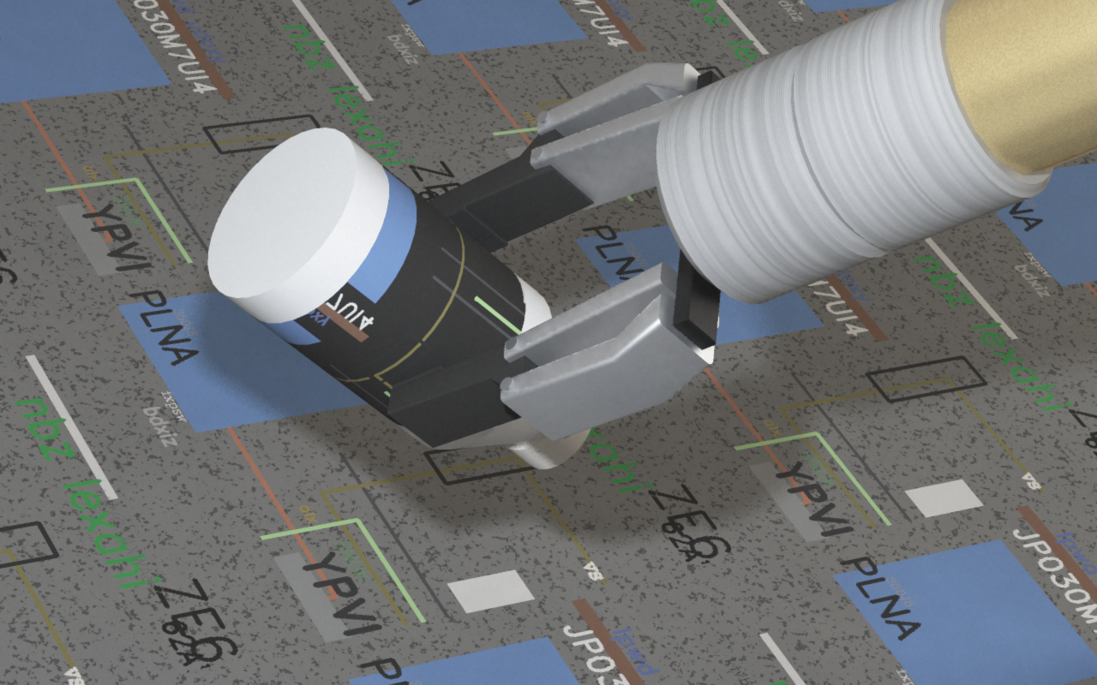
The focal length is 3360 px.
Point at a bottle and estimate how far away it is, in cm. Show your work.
Location: (370, 278)
Endpoints: (242, 179), (462, 359)
Size in pixels = √((462 - 242)² + (359 - 179)²) = 284 px
True size ≈ 9.0 cm
Depth = focal length × true size / size in pixels = 3360 × 9.0 / 284 = 106.5 cm
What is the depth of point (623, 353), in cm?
97.6
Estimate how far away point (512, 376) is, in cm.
100.7
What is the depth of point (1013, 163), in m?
0.935
